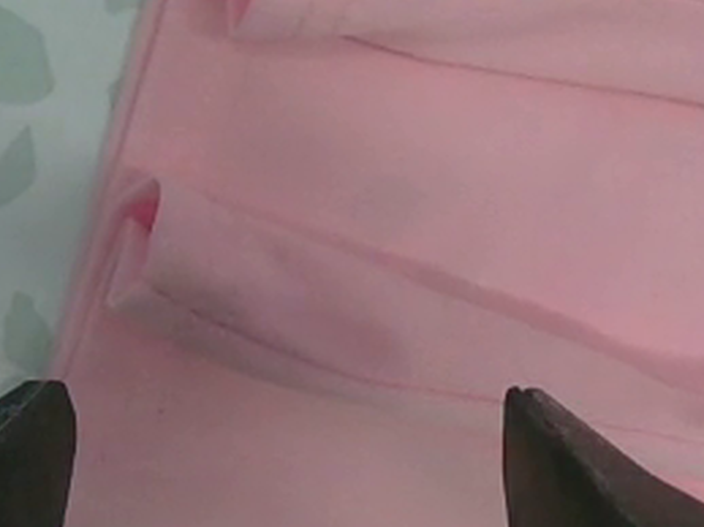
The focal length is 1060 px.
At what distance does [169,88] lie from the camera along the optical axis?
0.19 meters

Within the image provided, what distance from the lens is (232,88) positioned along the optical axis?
0.20 m

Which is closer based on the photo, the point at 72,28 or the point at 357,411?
the point at 72,28

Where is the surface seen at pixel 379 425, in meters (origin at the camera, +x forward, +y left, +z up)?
(0.215, -0.005, -0.033)

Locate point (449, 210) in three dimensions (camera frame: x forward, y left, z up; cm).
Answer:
(21.0, -1.9, 1.1)

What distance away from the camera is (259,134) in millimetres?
198

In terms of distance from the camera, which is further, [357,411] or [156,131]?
[357,411]

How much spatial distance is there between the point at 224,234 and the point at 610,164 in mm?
80

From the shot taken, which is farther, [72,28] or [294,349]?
[294,349]

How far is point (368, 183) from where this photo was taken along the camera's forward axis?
0.20 m

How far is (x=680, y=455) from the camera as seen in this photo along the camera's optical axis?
22.8cm

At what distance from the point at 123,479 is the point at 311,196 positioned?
0.07 meters

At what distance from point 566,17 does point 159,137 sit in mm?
83

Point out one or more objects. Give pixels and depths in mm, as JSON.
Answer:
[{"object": "pink cloth", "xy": [680, 91], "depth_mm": 217}]

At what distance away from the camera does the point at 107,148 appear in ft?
0.63

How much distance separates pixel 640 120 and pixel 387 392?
7.6cm

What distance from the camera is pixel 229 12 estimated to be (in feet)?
0.63

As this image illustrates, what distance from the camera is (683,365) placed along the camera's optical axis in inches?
9.06
